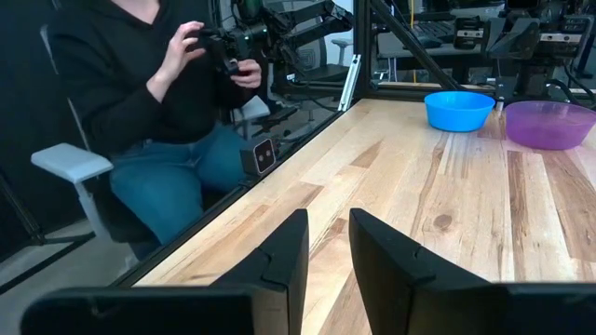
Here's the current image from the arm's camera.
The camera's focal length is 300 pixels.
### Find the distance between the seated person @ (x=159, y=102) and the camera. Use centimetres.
60cm

